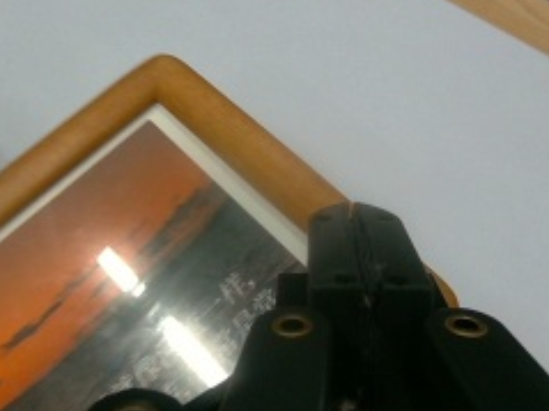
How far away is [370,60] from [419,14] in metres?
0.057

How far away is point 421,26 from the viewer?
0.283 m

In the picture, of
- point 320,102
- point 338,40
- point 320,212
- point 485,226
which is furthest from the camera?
point 338,40

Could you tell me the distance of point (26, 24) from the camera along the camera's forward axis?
0.267 m

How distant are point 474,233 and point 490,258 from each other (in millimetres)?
12

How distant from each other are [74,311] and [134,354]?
20 mm

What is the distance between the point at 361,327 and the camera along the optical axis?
0.075m

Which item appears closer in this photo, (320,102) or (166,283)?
(166,283)

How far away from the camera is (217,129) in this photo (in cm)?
14.4

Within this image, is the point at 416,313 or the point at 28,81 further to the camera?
the point at 28,81

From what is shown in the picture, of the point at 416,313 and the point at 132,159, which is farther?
the point at 132,159

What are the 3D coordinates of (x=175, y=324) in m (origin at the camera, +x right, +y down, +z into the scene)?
(-0.020, 0.025, 0.103)

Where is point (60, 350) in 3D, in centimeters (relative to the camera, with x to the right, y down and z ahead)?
(-4.4, 3.0, 10.5)

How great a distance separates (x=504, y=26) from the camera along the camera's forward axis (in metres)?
0.315

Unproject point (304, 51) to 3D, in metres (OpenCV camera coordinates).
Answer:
(0.016, -0.080, 0.262)

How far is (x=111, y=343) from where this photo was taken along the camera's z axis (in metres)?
0.103

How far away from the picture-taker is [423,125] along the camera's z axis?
0.234 m

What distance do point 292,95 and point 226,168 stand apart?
114 mm

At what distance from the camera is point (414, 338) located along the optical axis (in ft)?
0.241

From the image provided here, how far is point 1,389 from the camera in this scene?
10.2 centimetres

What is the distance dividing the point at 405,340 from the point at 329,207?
3.9 centimetres

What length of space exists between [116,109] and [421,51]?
18.1 cm

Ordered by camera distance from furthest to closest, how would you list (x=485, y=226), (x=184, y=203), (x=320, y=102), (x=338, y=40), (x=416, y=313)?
(x=338, y=40)
(x=320, y=102)
(x=485, y=226)
(x=184, y=203)
(x=416, y=313)
